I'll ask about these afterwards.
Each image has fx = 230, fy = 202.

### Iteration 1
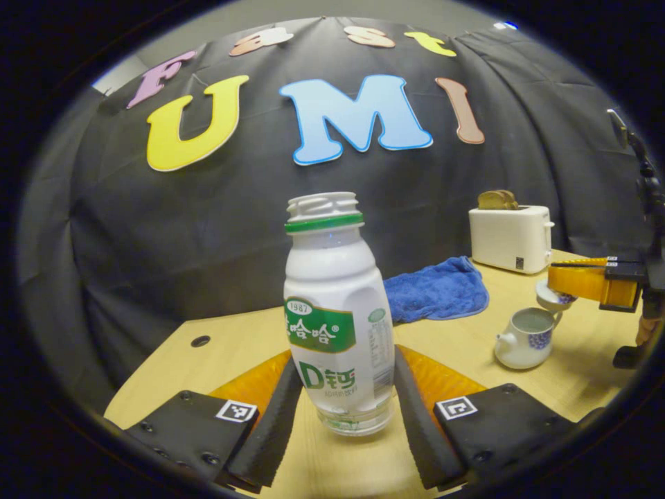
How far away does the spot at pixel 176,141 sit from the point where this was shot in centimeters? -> 44.2 centimetres
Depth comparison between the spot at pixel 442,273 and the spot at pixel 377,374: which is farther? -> the spot at pixel 442,273

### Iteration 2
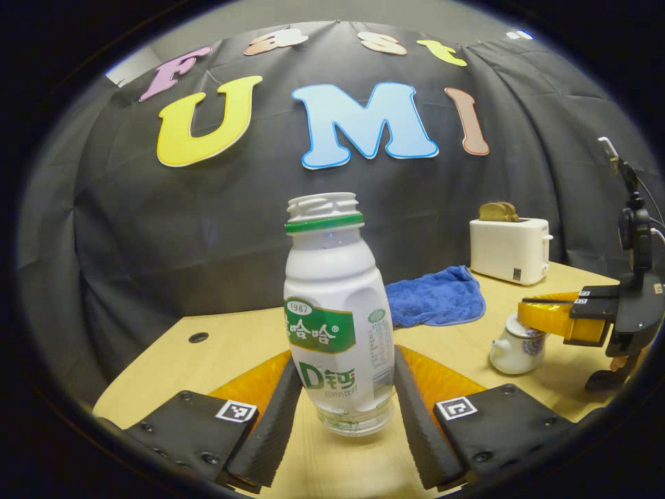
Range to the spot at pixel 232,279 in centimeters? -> 52.7 centimetres
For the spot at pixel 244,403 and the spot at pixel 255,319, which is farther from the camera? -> the spot at pixel 255,319
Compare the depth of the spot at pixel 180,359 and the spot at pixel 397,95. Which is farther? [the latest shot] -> the spot at pixel 397,95
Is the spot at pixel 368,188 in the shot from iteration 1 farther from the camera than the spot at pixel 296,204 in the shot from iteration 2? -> yes
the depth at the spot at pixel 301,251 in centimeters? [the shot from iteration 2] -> 9.9 centimetres
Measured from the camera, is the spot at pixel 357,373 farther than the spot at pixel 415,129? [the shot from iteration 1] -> no
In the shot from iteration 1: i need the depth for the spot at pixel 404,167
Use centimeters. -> 51.5 centimetres
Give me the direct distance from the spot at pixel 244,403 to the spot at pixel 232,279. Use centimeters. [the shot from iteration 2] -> 50.7 centimetres
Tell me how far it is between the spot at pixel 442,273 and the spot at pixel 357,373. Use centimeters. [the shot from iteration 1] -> 43.7 centimetres
